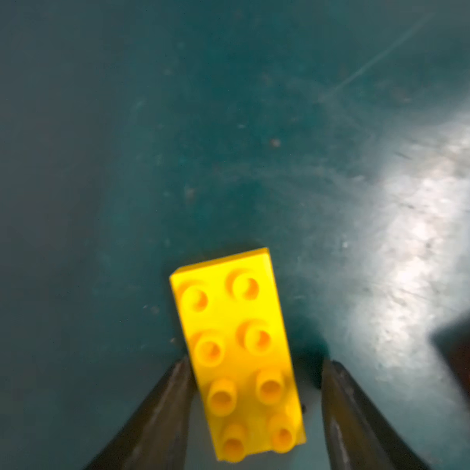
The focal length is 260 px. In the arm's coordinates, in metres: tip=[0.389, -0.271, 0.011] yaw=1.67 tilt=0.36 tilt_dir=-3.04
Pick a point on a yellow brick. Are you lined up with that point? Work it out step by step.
Yellow brick: at (237, 354)
Going straight down, the gripper lands at: (259, 378)
Offset right in the picture ≈ -0.008 m
Offset up in the picture ≈ 0.015 m
Picture right, in the arm's axes = (cos(yaw), sin(yaw)) = (cos(1.67), sin(1.67)) = (-0.099, 0.995)
Picture up, in the arm's axes = (-sin(yaw), cos(yaw)) = (-0.995, -0.099)
Move = offset right × picture right + offset up × picture up = -0.008 × (-0.099, 0.995) + 0.015 × (-0.995, -0.099) = (-0.014, -0.009) m
New position = tip + move = (0.389, -0.271) + (-0.014, -0.009) = (0.375, -0.280) m
Distance to move = √((-0.014)² + (-0.009)²) = 0.017 m
Lined up (within 0.02 m)? 0.017 < 0.02, so yes
